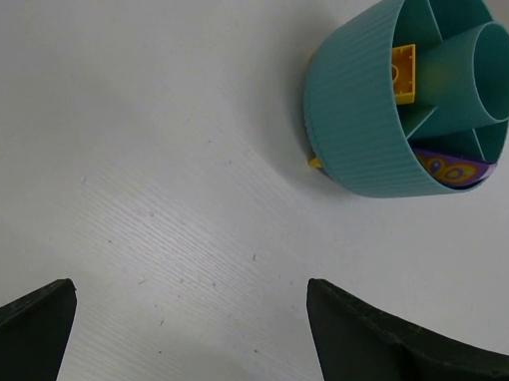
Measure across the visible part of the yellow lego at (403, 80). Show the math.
True size ≈ 3.6 cm
Edge pixels: (403, 45), (403, 104)
Size in pixels = 104 − 45 = 59 px
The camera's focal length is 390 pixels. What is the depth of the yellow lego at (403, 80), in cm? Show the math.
Depth = focal length × true size / size in pixels = 390 × 3.6 / 59 = 23.8 cm
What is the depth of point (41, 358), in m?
0.121
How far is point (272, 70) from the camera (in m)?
0.310
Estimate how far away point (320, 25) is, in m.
0.335
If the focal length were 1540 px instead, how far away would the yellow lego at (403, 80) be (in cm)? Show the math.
Depth = focal length × true size / size in pixels = 1540 × 3.6 / 59 = 94.0 cm
